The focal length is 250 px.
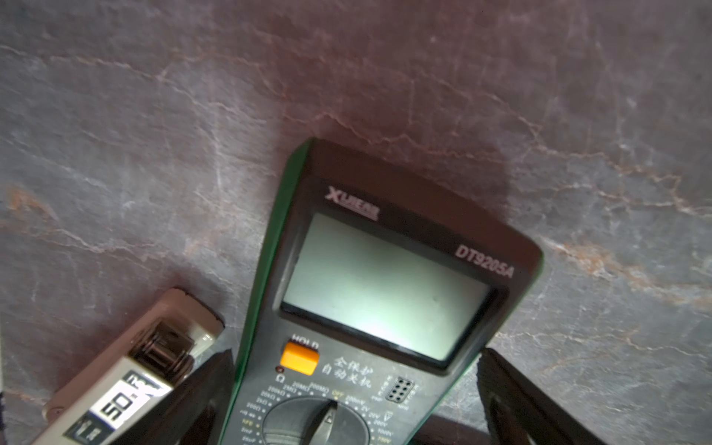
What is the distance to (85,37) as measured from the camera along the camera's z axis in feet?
0.269

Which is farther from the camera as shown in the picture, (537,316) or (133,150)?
(537,316)

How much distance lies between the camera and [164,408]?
0.066 m

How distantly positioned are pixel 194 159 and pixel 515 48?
11.5 centimetres

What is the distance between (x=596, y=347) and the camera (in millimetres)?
121

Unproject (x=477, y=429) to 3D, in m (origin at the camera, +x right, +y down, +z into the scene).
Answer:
(0.076, 0.119, 0.152)

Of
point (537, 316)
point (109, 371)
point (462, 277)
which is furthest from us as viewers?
point (537, 316)

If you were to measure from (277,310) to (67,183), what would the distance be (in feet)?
0.342

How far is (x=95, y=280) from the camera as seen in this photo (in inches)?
4.78

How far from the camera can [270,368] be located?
91 millimetres

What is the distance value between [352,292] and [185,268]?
0.282ft

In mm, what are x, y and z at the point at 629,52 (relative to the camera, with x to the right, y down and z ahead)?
(83, -48, 75)

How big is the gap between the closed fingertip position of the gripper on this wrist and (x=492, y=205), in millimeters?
77

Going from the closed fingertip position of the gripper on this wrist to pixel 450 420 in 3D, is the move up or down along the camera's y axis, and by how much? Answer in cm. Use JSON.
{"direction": "down", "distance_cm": 6.2}

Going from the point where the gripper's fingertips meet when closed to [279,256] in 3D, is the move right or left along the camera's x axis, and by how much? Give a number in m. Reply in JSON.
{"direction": "left", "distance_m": 0.022}

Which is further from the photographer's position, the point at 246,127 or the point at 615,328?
the point at 615,328

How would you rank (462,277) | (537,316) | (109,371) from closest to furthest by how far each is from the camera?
(462,277) < (109,371) < (537,316)

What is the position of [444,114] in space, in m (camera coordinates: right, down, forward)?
(0.031, -0.034, 0.085)

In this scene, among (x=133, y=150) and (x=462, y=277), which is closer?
(x=462, y=277)

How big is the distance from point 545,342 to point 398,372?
85 mm

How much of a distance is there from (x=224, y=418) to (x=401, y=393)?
0.064m

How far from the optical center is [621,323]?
0.115 m

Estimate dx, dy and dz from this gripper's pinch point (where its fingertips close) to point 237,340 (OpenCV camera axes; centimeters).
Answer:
(-6.2, 0.9, 3.8)

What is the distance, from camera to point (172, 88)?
0.284ft

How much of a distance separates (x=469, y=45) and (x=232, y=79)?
3.04 inches

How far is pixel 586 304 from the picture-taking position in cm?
11.2

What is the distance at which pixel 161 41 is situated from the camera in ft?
0.266
